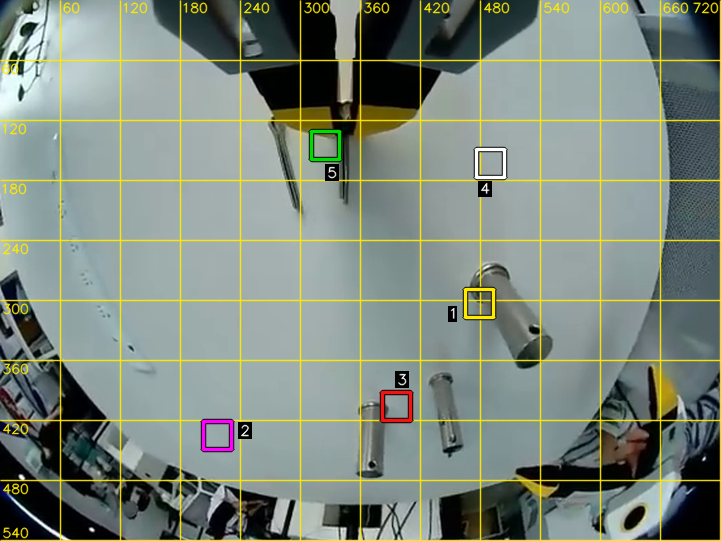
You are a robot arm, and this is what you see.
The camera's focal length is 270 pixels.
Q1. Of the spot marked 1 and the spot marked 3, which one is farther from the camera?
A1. spot marked 3

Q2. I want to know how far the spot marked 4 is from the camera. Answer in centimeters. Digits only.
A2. 12.1

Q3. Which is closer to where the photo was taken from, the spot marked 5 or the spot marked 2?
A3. spot marked 5

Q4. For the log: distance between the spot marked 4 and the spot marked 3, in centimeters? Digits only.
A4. 20.0

